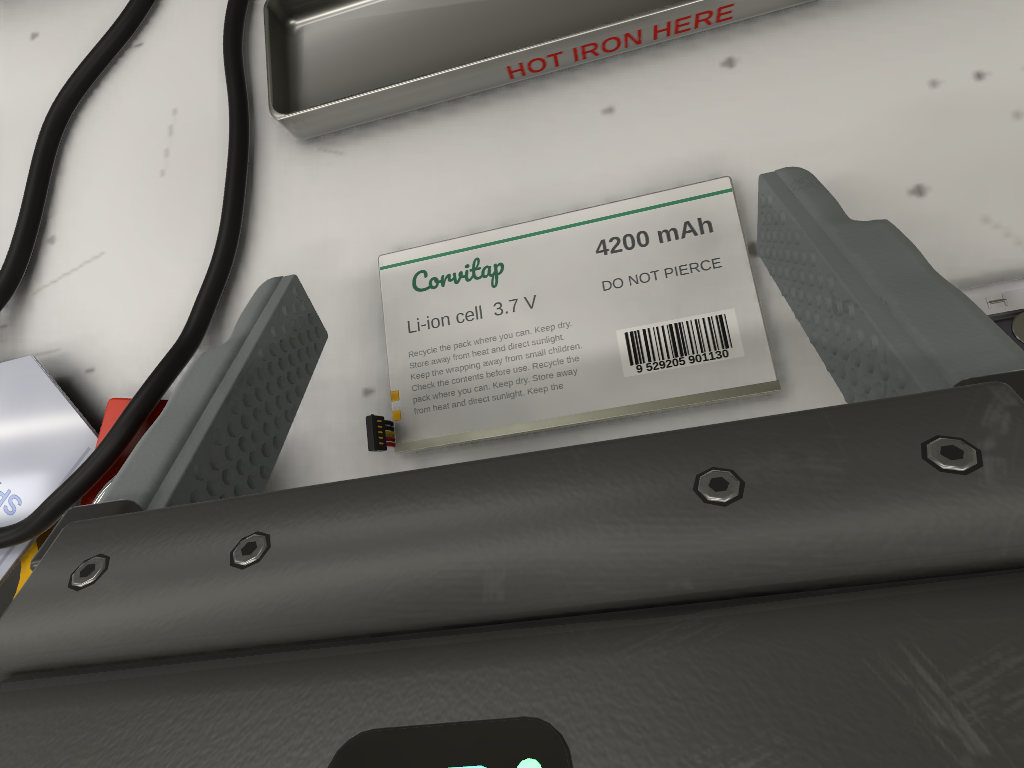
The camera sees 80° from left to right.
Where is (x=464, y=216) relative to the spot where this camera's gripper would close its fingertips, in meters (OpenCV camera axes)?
(-0.017, -0.023, 0.042)

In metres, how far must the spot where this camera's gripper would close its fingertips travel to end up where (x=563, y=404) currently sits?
0.043

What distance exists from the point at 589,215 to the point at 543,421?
0.062 metres

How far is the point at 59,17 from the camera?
0.812ft

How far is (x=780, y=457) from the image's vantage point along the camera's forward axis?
0.197ft

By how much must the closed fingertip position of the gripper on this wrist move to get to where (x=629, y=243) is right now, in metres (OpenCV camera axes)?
(0.031, -0.010, 0.025)

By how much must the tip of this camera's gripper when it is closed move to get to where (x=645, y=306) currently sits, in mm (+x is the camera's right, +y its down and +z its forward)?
(35, 8, 20)

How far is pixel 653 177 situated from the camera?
180mm

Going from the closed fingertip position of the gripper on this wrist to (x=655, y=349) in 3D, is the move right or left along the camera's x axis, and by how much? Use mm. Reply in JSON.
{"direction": "right", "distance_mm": 37}

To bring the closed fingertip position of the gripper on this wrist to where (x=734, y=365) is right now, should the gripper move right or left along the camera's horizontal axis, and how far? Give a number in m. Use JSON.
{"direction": "right", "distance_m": 0.057}

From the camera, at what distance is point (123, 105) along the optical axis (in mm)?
231

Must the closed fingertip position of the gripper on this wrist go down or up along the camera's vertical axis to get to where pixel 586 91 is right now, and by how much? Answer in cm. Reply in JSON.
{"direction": "up", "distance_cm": 6.1}

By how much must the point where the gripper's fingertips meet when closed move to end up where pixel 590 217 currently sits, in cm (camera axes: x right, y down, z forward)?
(2.1, -1.9, 2.9)

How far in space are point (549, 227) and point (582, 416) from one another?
57mm

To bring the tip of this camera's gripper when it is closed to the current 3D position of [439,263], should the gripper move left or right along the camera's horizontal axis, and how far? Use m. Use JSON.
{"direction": "left", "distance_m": 0.025}

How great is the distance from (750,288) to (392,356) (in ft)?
0.341

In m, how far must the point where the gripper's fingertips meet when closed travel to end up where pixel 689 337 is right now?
0.052

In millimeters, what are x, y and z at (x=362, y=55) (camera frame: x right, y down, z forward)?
(-51, -113, 209)

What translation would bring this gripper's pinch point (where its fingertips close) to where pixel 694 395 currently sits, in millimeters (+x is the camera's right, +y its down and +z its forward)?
(46, 33, 13)

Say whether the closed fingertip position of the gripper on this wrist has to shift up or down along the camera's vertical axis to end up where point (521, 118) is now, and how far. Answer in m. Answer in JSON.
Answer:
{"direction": "up", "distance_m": 0.054}
